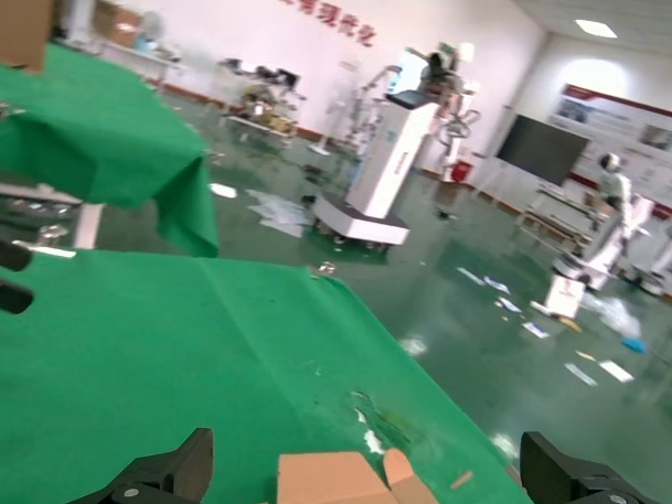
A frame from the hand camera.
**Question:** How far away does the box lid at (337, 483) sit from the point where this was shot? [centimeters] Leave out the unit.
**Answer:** 42

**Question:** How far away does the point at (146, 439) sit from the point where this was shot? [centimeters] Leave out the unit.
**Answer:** 41

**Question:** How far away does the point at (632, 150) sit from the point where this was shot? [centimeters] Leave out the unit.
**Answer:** 583

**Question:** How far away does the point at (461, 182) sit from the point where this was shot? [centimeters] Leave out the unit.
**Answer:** 742

